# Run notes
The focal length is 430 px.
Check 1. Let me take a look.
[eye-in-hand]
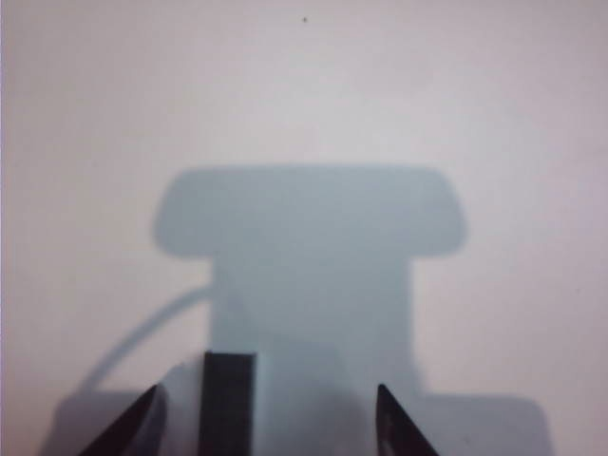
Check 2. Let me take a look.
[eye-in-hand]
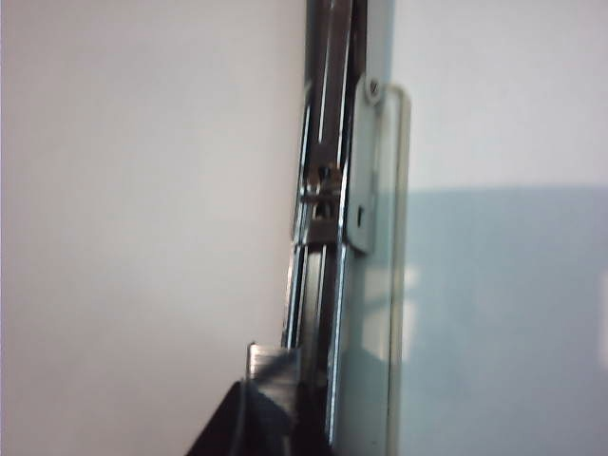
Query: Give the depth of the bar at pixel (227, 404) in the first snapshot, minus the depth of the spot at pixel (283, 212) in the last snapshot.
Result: -5.6 cm.
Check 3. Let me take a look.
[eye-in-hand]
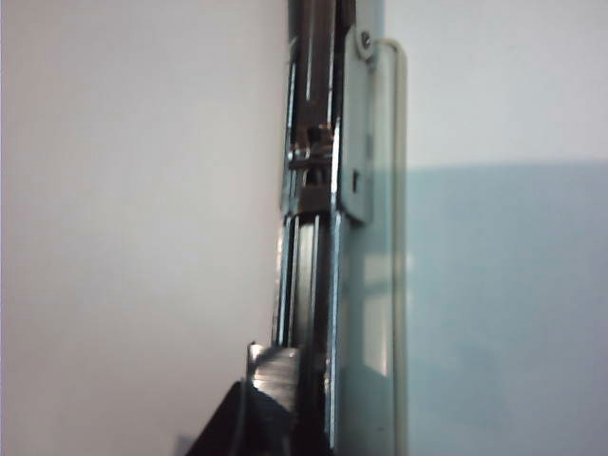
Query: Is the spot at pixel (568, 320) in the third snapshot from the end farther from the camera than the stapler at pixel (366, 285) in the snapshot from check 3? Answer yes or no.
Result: No.
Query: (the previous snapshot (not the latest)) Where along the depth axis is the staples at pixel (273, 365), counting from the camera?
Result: 9.5 cm.
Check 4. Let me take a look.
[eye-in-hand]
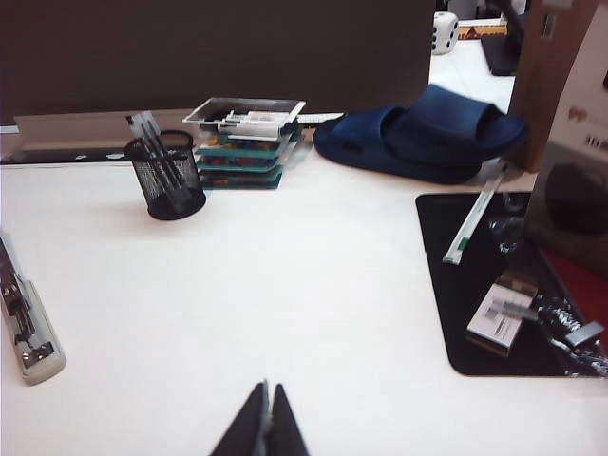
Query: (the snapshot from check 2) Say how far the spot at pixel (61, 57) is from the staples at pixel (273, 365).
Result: 21.7 cm.
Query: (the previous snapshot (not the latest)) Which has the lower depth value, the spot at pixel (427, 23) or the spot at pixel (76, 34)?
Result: The spot at pixel (427, 23).
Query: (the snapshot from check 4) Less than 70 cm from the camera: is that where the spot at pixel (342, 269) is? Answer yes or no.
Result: Yes.
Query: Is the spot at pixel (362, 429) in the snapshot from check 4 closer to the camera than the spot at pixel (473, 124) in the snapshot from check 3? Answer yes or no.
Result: No.
